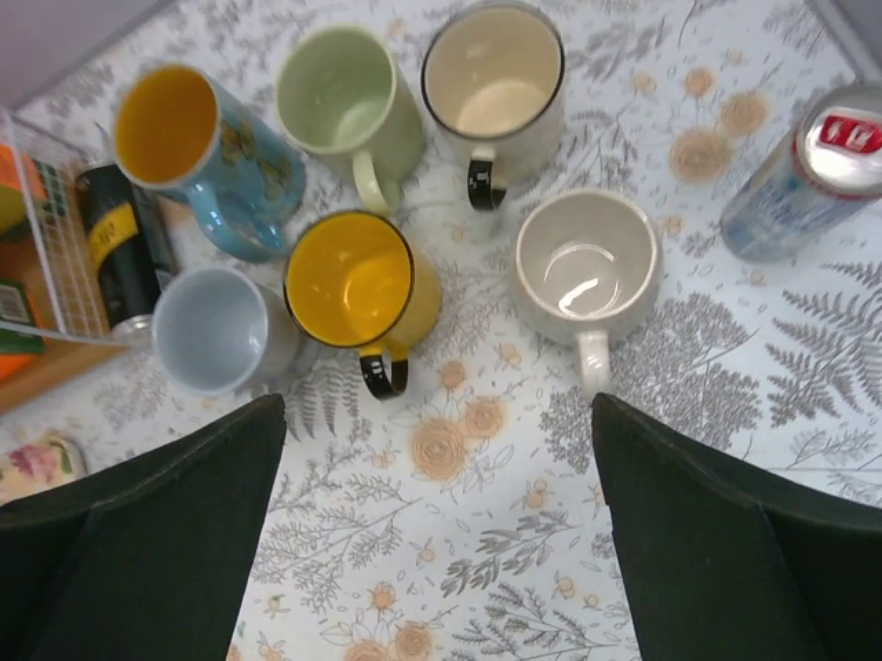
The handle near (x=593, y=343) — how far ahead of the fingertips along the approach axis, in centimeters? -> 11.5 centimeters.
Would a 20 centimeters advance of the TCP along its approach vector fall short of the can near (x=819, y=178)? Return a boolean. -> False
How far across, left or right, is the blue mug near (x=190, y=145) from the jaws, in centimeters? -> 18.0 centimeters left.
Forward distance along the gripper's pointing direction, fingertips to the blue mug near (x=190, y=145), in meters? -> 0.271 meters.
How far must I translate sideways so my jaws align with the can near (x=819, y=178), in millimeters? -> 170 millimeters right.
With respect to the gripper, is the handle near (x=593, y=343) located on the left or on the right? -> Right.
